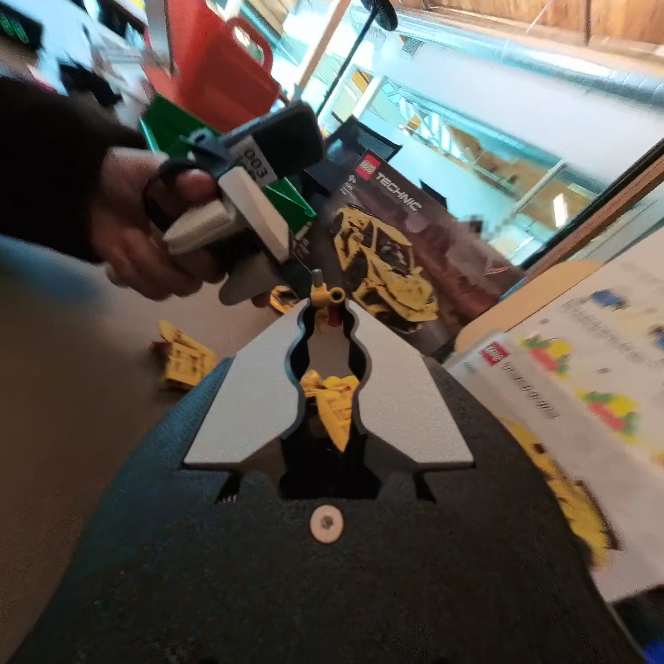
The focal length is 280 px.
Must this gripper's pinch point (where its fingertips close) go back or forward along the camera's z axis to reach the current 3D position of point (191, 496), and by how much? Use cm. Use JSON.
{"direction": "back", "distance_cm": 9.5}

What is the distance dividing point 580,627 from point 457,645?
0.018 m

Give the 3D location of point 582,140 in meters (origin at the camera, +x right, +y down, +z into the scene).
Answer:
(2.739, -2.089, 3.041)

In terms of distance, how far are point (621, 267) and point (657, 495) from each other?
280 mm

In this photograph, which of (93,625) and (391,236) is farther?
(391,236)

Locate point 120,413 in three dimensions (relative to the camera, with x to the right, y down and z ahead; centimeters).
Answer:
(-14.8, 5.7, 19.5)

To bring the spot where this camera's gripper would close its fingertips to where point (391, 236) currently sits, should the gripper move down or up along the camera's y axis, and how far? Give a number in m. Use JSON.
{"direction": "up", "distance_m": 0.164}

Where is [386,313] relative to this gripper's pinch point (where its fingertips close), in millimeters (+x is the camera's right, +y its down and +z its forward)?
(104, -20, 371)

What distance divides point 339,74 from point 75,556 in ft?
10.789

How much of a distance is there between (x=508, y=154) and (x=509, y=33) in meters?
1.442

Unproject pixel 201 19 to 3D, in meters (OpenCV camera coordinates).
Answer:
(-0.341, -0.816, 0.729)

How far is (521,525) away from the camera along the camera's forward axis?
0.053m

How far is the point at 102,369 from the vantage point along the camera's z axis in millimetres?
208

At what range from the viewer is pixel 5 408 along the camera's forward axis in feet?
0.526

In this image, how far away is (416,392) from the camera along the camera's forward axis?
8.1 cm

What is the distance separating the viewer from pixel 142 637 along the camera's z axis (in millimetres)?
38

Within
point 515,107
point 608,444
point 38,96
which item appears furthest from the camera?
point 515,107

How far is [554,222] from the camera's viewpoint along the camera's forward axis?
3586mm

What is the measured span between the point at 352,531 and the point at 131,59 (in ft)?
3.866

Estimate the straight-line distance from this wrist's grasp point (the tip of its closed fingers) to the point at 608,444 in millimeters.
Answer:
344

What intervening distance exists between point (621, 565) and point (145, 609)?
422 millimetres

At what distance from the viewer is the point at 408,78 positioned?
15.069 feet

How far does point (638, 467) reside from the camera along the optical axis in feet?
0.901

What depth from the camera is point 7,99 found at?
0.181 metres

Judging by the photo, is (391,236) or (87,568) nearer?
(87,568)

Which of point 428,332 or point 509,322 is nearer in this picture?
point 509,322

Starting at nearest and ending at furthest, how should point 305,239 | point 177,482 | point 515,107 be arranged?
1. point 177,482
2. point 305,239
3. point 515,107
